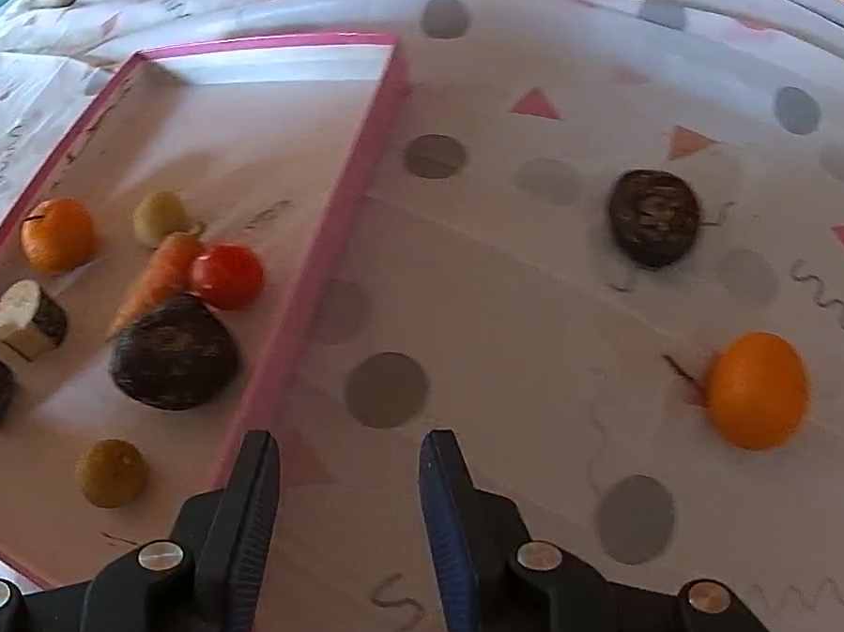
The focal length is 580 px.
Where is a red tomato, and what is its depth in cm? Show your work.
Position in the image: (227, 275)
Edges: (195, 259), (261, 292)
Span in pixels = sqrt((261 - 195)^2 + (292 - 259)^2) = 74 px
Real span ≈ 3.1 cm
Distance = focal length * real span / span in pixels = 580 * 3.1 / 74 = 24.3 cm
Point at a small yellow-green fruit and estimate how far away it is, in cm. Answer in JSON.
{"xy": [115, 472], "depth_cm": 19.4}
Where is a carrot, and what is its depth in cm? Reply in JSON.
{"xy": [157, 279], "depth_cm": 24.2}
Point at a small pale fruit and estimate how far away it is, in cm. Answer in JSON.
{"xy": [160, 214], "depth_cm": 25.8}
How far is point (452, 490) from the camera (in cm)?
9.2
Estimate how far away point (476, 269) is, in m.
0.232
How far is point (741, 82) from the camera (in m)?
0.256
